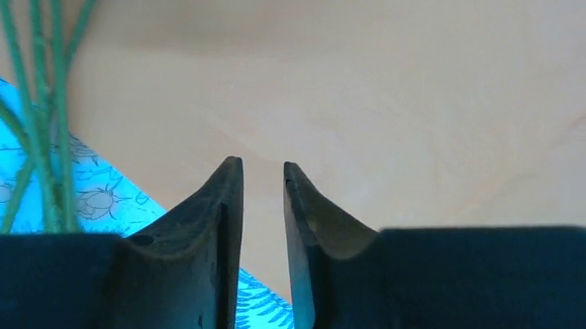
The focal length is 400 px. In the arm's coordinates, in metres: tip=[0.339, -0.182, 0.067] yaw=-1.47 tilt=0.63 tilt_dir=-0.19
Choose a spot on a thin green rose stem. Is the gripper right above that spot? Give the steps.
Thin green rose stem: at (41, 157)
Where the gripper would land: (240, 125)
Gap right in the image ≈ -0.096 m
Gap up in the image ≈ -0.010 m
Image right, in the arm's axes = (cos(yaw), sin(yaw)) = (cos(-1.47), sin(-1.47)) = (0.101, -0.995)
Image up, in the arm's axes = (-sin(yaw), cos(yaw)) = (0.995, 0.101)
Move = gap right × image right + gap up × image up = -0.096 × (0.101, -0.995) + (-0.010) × (0.995, 0.101) = (-0.020, 0.095) m
Target = tip + move = (0.339, -0.182) + (-0.020, 0.095) = (0.319, -0.087) m
Distance to move = √((-0.020)² + 0.095²) = 0.097 m
Lined up (within 0.02 m)? 0.097 ≥ 0.02, so no
